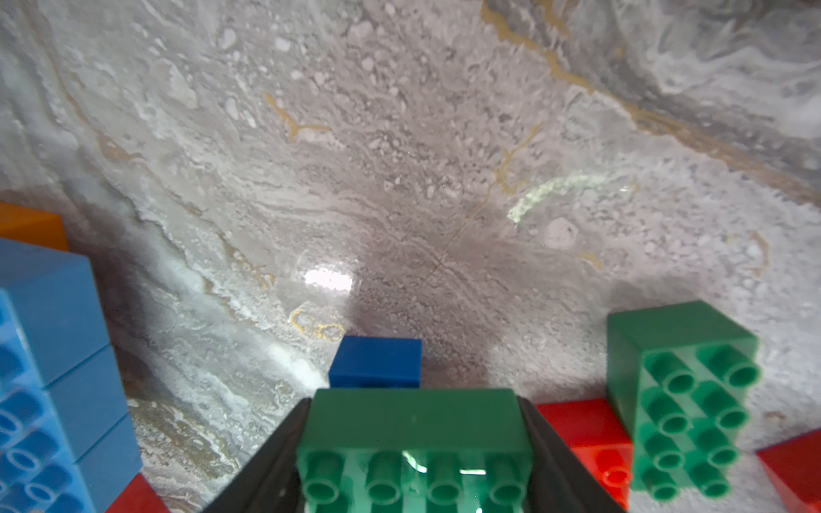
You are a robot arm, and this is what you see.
**I'm aiming for the small blue brick at 375,361: left or right from here?**
For the small blue brick at 375,361, it's left.

**How far in front of the tool tip does the small blue brick at 375,361 sit along the approach axis, ignoring sideways offset? Measure in millimeters.**
Around 14 millimetres to go.

**Estimate the camera's range to the dark green brick at 413,428. Measure in millimeters.**
About 80 millimetres from the camera.

